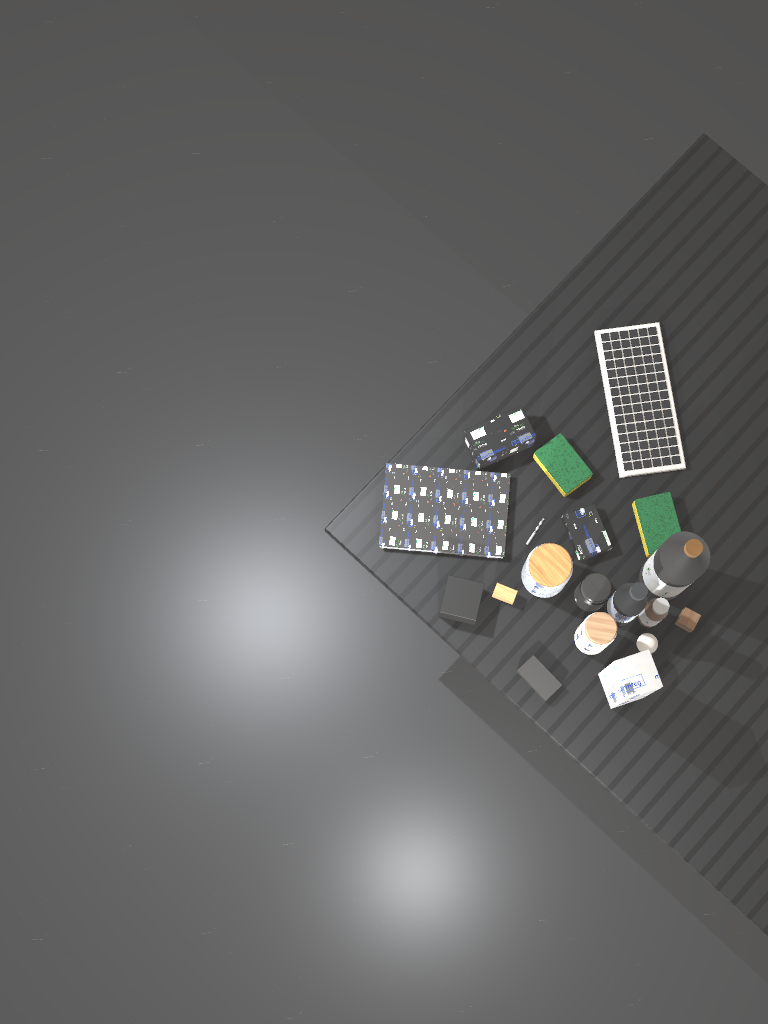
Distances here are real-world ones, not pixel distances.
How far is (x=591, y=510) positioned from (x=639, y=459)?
14.5cm

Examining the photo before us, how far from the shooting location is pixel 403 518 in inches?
116.56

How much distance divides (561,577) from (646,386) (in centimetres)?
45.4

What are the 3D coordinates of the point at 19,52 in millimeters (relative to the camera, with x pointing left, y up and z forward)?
(989, 1247, 4179)

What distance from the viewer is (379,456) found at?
3.94 m

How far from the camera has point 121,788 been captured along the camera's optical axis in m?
3.76

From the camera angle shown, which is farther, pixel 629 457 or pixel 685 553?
pixel 629 457

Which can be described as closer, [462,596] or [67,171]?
[462,596]

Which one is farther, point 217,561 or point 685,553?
point 217,561

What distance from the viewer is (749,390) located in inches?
119.80

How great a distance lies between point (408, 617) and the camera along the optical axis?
3853 millimetres

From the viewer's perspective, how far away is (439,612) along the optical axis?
2.89 metres

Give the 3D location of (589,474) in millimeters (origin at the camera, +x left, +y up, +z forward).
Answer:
(-396, 72, 2970)

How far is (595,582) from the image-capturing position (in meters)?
2.85

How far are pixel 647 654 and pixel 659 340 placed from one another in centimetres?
68.3

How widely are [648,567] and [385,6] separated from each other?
2067mm

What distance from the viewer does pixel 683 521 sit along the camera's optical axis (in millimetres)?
2986
